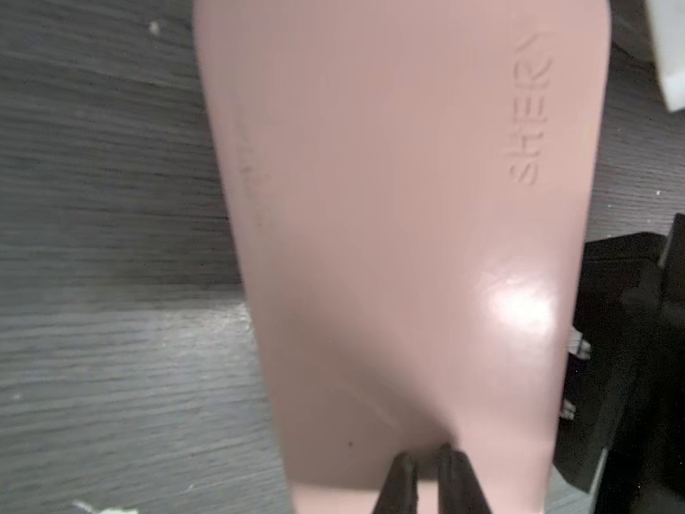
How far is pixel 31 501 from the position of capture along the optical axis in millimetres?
137

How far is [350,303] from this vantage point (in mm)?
78

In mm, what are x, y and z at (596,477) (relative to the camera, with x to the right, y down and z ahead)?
(69, 56, 94)

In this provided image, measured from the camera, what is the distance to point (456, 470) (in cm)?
8.1

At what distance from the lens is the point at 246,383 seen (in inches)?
5.66

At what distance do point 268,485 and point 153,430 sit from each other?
4.8 cm

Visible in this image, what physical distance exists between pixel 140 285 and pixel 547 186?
0.112 metres

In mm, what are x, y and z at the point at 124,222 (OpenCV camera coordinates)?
(-56, -9, 118)

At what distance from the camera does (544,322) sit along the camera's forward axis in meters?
0.074

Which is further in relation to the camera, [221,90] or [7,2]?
[7,2]

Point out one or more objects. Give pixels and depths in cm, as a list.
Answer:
- pink lid [397, 162]: 6.8 cm

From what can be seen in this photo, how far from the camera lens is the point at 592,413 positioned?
8.9cm

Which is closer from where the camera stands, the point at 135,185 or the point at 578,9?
the point at 578,9

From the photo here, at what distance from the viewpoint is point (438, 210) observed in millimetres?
69

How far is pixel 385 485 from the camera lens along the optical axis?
0.081 metres

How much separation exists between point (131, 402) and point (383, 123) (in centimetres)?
11.7

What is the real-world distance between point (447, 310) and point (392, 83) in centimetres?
4.0

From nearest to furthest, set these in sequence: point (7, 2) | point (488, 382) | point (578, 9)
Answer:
point (578, 9) < point (488, 382) < point (7, 2)
